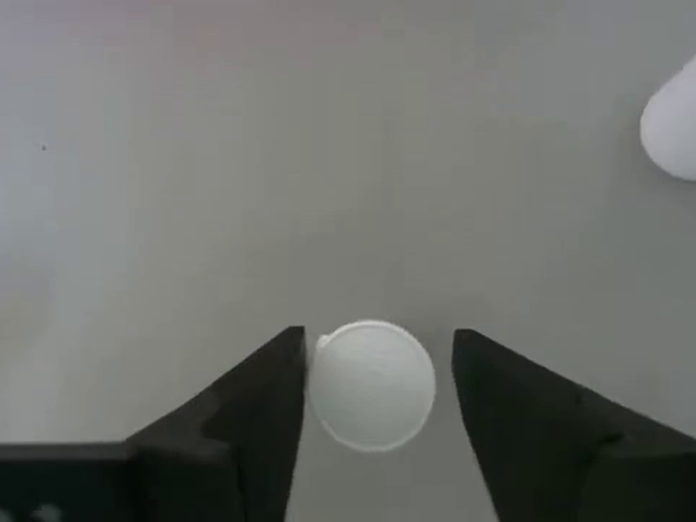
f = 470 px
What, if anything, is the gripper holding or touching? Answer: It may be touching a round white object, but is not clearly gripping it.
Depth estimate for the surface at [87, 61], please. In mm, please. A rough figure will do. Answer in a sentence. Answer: The camera sees the surface at [87, 61] at a depth of 176 mm.
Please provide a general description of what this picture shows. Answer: A round white object, resembling a cap, lies between two dark gripper fingers above a plain grey surface, and another white object is partly visible at the right edge.
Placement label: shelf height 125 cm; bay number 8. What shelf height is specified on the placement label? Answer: 125 cm
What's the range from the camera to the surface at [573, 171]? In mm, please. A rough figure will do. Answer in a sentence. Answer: Looking through the camera, the surface at [573, 171] is about 150 mm away.
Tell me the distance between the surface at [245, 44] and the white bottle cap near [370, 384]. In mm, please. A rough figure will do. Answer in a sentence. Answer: The actual distance between the surface at [245, 44] and the white bottle cap near [370, 384] is close to 130 mm.
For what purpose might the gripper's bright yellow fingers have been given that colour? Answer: The fingers are black, not yellow.
